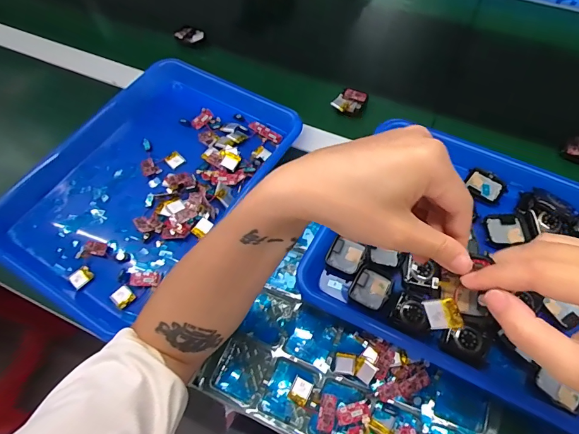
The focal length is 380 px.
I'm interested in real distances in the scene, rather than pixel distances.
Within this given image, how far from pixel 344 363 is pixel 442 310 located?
5.89 inches

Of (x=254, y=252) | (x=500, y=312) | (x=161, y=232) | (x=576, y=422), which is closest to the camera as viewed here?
(x=500, y=312)

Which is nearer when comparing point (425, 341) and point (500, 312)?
point (500, 312)

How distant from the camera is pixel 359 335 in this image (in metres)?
0.362

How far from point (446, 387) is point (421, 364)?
3.1 cm

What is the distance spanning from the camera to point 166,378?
0.954 ft

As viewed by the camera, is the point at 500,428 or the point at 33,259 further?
the point at 33,259

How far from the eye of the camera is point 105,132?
0.530 m

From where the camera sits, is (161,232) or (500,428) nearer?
(500,428)

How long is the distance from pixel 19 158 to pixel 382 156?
989mm

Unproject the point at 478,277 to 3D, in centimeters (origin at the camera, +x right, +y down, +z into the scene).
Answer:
(11.1, 3.5, 21.3)

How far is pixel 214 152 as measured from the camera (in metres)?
0.490

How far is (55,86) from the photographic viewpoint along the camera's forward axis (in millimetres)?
803

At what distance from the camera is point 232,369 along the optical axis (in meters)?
0.378

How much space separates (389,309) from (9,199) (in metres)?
0.457

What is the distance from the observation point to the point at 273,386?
14.18 inches

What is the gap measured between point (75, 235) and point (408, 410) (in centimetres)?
41.0

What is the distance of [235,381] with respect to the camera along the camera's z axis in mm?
371

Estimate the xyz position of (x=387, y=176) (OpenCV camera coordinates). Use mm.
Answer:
(52, -21, 196)

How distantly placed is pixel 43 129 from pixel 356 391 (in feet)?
2.893

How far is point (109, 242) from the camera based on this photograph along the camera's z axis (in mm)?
460

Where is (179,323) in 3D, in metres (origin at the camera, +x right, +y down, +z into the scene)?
(-0.082, 0.081, 0.298)

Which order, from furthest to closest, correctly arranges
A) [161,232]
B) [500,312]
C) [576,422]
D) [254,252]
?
1. [161,232]
2. [576,422]
3. [254,252]
4. [500,312]
